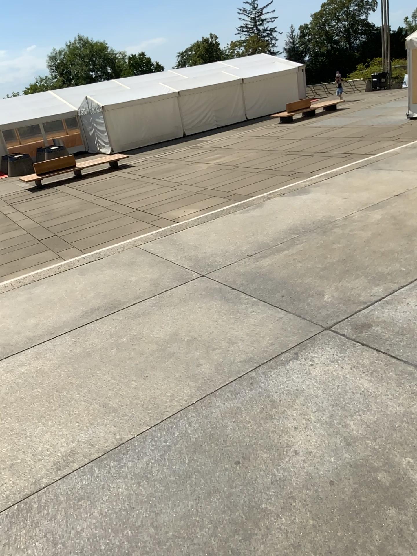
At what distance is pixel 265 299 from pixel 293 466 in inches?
57.9

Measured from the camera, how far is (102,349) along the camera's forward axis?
2.96 m

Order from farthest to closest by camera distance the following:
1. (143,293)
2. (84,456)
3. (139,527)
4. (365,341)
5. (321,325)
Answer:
(143,293) → (321,325) → (365,341) → (84,456) → (139,527)

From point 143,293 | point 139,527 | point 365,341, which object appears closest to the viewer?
point 139,527

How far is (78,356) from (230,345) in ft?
3.25

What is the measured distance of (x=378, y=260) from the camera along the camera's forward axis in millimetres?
3381

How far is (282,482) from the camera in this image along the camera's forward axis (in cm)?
174

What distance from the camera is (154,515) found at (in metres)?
1.71

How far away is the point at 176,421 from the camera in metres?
2.18

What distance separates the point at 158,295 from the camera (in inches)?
143

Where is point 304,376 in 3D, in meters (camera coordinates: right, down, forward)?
(0.49, 0.53, 2.33)

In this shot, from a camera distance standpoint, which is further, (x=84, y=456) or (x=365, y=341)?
(x=365, y=341)

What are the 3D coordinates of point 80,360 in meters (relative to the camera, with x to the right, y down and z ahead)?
(-0.80, 0.56, 2.88)

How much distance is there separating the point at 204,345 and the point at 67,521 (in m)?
1.27

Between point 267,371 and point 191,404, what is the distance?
44cm

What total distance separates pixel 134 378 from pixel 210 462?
0.84m

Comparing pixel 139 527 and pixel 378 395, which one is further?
pixel 378 395

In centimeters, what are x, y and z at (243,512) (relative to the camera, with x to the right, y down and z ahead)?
(13, 86, 164)

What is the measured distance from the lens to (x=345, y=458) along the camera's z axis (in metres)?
1.79

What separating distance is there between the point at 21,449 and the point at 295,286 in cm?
197

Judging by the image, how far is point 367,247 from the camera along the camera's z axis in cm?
362

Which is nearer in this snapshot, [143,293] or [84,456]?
[84,456]

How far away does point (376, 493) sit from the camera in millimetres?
1634
